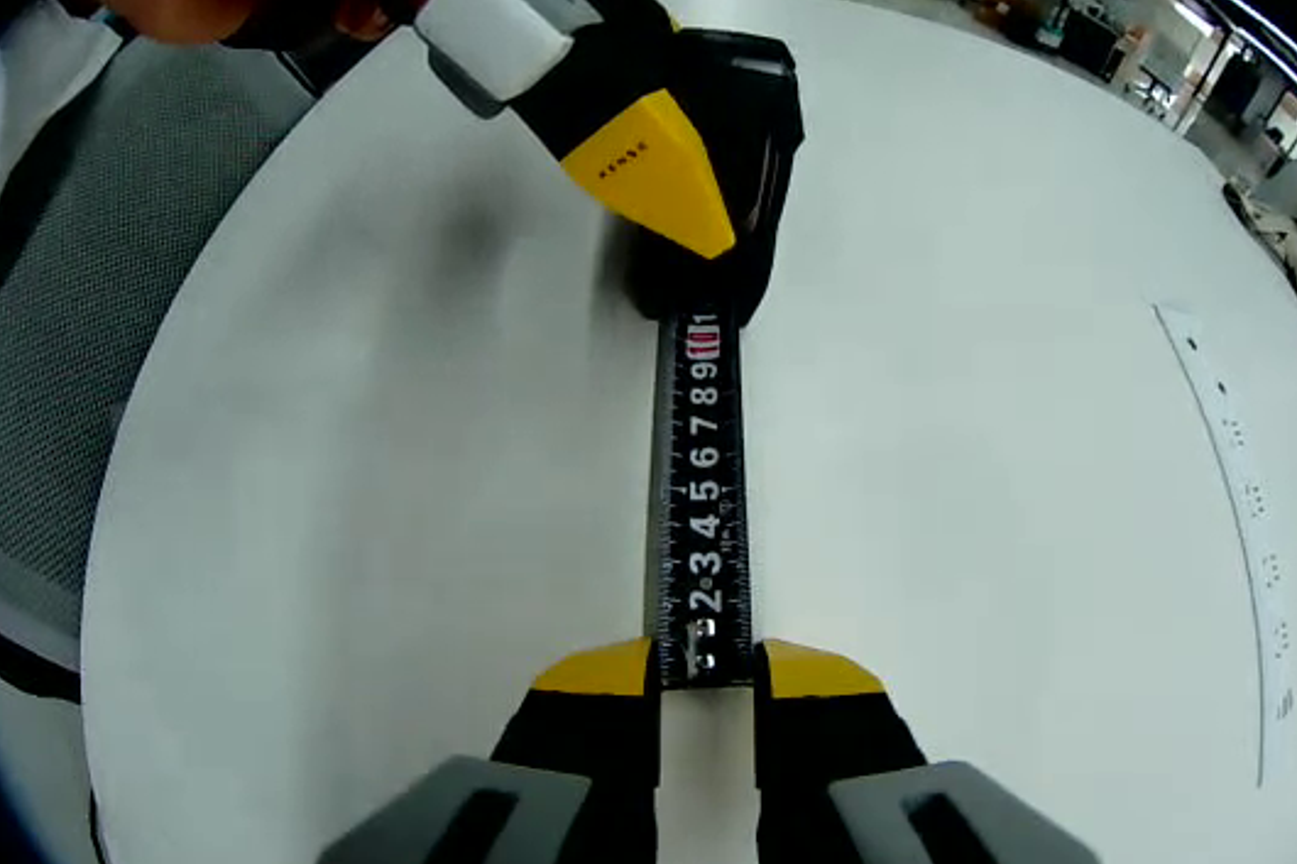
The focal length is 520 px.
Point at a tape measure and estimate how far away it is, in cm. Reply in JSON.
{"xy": [698, 627], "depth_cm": 11.4}
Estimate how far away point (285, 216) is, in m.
0.200
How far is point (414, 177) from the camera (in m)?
0.216
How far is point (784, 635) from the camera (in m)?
0.132
